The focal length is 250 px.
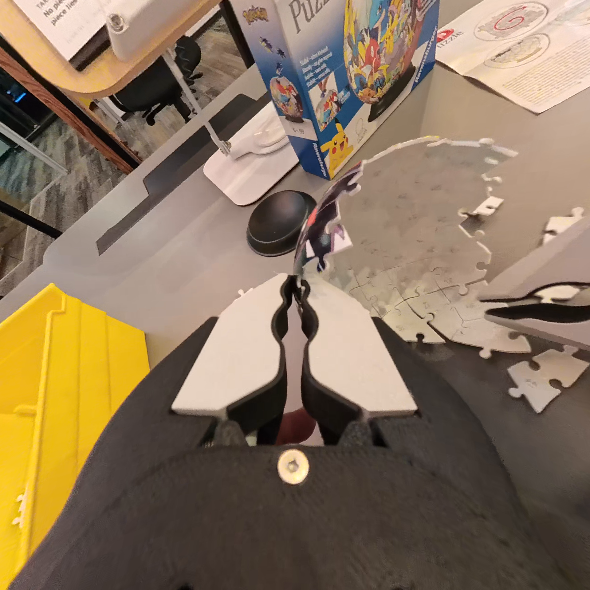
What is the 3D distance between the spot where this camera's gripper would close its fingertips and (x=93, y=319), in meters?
0.221

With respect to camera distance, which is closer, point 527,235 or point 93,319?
point 527,235

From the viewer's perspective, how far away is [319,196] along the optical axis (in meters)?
0.284

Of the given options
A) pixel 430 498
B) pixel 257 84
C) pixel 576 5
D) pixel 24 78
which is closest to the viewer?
pixel 430 498

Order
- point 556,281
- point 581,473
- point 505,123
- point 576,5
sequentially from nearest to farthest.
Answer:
point 556,281 < point 581,473 < point 505,123 < point 576,5

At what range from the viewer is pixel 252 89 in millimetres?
463

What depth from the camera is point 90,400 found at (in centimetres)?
19.0

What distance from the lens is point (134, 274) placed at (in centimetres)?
36.3

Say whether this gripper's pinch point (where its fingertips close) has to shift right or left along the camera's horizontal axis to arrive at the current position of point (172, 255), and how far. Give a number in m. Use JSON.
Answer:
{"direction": "left", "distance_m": 0.171}

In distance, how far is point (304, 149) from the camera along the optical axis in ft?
0.883

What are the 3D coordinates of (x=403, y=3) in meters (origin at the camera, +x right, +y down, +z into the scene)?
(0.099, -0.265, 0.225)

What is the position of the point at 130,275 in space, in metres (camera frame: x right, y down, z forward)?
(-0.242, -0.028, 0.365)

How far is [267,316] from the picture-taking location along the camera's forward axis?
0.095m

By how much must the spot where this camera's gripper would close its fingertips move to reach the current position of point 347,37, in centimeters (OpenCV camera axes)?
(4.4, -20.6, 6.5)

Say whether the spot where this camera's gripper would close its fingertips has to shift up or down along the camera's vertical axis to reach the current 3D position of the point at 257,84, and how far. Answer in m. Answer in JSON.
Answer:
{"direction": "up", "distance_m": 0.386}

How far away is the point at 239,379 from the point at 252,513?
32 millimetres

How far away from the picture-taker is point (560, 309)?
4.22 inches

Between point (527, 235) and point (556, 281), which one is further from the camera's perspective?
point (527, 235)

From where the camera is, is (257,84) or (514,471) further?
(257,84)

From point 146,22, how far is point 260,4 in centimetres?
10.4

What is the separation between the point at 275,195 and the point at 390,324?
0.654 feet

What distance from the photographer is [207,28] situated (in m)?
3.343

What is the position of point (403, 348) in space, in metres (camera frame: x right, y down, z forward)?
(0.035, 0.017, 0.081)

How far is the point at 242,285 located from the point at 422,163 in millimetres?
198

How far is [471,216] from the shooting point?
205 millimetres

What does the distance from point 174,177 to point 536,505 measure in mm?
560

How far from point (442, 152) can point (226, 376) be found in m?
0.139
